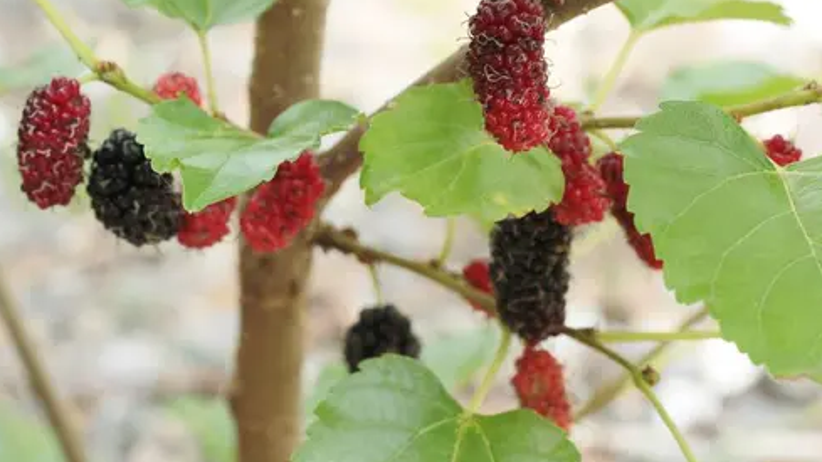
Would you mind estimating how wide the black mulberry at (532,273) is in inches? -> 0.5
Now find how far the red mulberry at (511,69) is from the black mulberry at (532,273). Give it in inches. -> 1.9
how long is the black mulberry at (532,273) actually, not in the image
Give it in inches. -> 0.9
